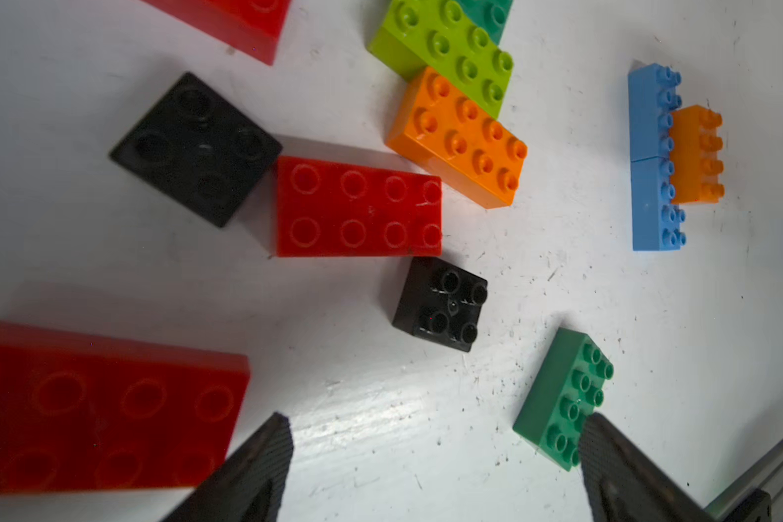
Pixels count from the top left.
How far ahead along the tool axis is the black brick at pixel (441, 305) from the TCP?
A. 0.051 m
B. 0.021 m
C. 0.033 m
A
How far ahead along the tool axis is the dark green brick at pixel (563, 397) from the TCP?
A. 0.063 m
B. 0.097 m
A
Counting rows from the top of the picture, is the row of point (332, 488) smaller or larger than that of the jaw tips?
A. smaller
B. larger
B
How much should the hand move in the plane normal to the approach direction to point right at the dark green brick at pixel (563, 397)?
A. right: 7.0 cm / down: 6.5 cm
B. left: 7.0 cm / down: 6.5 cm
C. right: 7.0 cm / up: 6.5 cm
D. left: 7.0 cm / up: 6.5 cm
A
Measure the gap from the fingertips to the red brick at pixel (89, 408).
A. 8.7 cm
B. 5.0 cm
A
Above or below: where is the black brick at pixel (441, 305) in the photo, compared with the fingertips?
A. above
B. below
A
